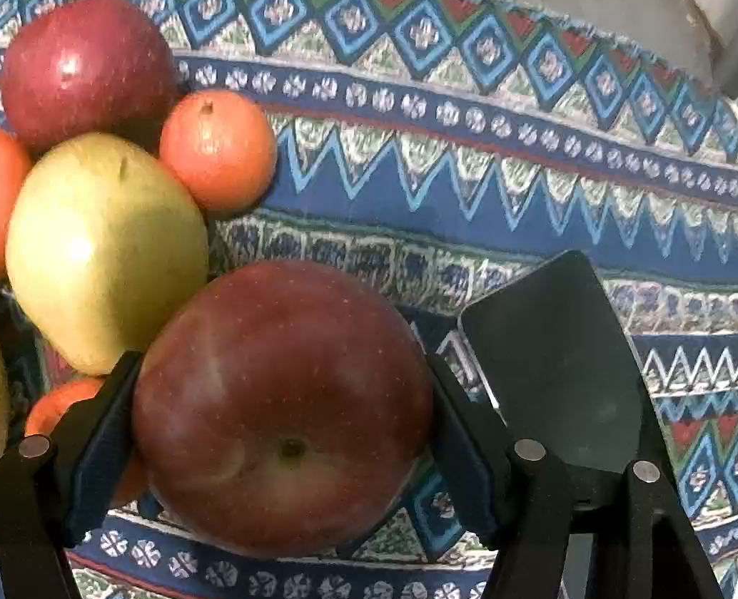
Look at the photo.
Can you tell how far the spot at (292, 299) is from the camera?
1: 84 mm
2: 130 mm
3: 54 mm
1
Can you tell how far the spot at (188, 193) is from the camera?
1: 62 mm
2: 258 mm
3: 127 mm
3
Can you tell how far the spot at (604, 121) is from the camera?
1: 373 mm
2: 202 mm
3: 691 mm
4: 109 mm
2
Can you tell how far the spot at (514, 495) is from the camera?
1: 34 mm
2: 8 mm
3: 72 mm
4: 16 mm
3
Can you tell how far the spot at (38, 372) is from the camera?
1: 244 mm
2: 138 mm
2
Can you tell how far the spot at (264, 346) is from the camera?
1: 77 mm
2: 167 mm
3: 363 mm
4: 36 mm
1
